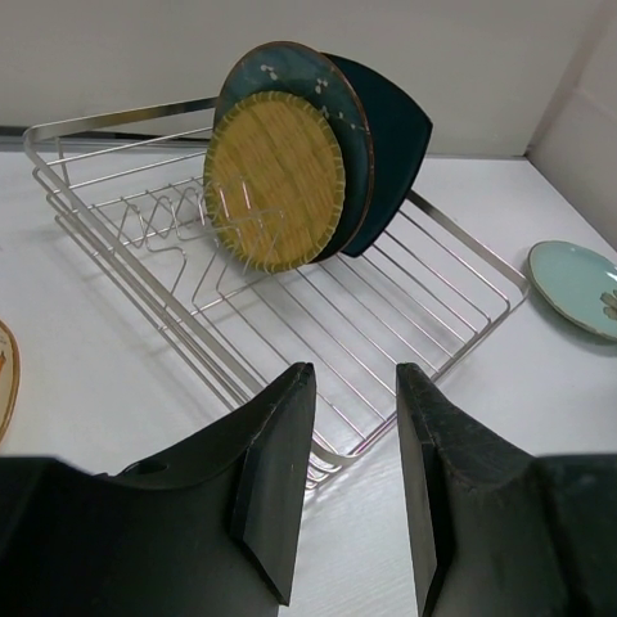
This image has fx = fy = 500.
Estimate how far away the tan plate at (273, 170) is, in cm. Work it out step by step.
Physical size ≈ 17.4 cm
Edge pixels: (274, 91), (274, 271)
Size in the image = 271 − 91 = 180 px
Distance from the camera = focal length × physical size ÷ size in the image = 500 × 17.4 ÷ 180 = 48.3 cm
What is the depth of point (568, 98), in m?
0.95
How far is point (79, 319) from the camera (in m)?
0.45
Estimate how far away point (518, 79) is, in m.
0.89
